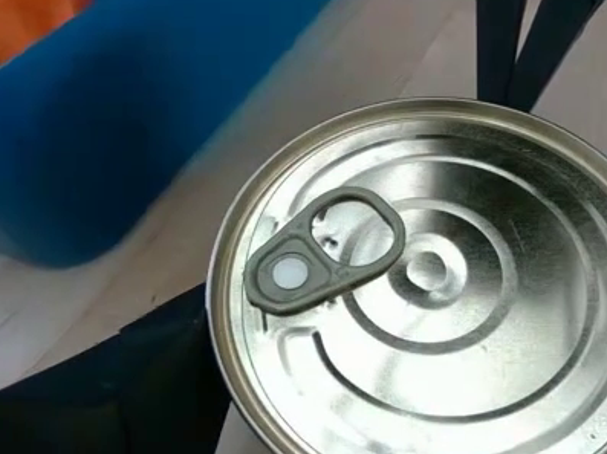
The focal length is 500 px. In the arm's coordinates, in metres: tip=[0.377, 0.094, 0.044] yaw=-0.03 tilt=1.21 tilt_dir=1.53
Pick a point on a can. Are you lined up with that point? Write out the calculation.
Can: pixel (444, 295)
Going straight down, the gripper lands at: (417, 294)
Offset right in the image: about 0.002 m
Offset up in the image: about -0.017 m
Image right, in the arm's axes = (cos(yaw), sin(yaw)) = (cos(-0.03), sin(-0.03)) = (1.000, -0.030)
Image up, in the arm's axes = (-sin(yaw), cos(yaw)) = (0.030, 1.000)
Move = offset right * image right + offset up * image up = 0.002 * (1.000, -0.030) + (-0.017) * (0.030, 1.000) = (0.001, -0.017) m
New position = tip + move = (0.377, 0.094) + (0.001, -0.017) = (0.378, 0.077) m
Distance to move = sqrt(0.001^2 + (-0.017)^2) = 0.017 m
Lined up (within 0.02 m)? 0.017 < 0.02, so yes
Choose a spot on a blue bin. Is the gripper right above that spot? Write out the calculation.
Blue bin: pixel (107, 97)
Going straight down, the gripper lands at: (417, 294)
Offset right in the image: about -0.087 m
Offset up in the image: about 0.057 m
Image right, in the arm's axes = (cos(yaw), sin(yaw)) = (cos(-0.03), sin(-0.03)) = (1.000, -0.030)
Image up, in the arm's axes = (-sin(yaw), cos(yaw)) = (0.030, 1.000)
Move = offset right * image right + offset up * image up = -0.087 * (1.000, -0.030) + 0.057 * (0.030, 1.000) = (-0.085, 0.060) m
New position = tip + move = (0.377, 0.094) + (-0.085, 0.060) = (0.292, 0.154) m
Distance to move = sqrt((-0.085)^2 + 0.060^2) = 0.104 m
Lined up (within 0.02 m)? 0.104 >= 0.02, so no
